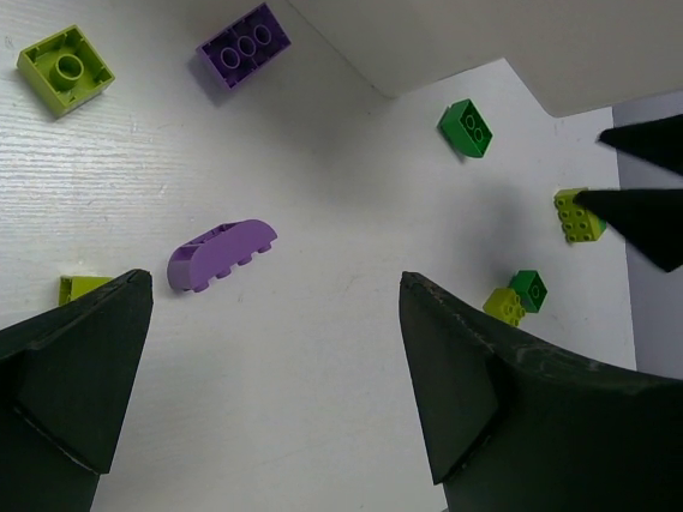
Put a dot at the midpoint of the purple lego at (207, 257) and the green brick at (63, 67): is the purple lego at (207, 257) to the dot's right or left?
Answer: Right
To get the green brick at (63, 67) more centred, should the arm rotate the camera a bit left?
Answer: Yes
Is a rightward move in the image the correct choice for getting from the purple lego at (207, 257) to the lime brick at (503, 305)?
Answer: Yes
Which has less clearance from the photo's top edge, the green brick at (63, 67) or the purple lego at (207, 257)?
Answer: The green brick
If a photographer sorted just the lime brick at (503, 305) and the green brick at (63, 67) into near and far layers, would the lime brick at (503, 305) go in the background or the foreground?
Answer: The background
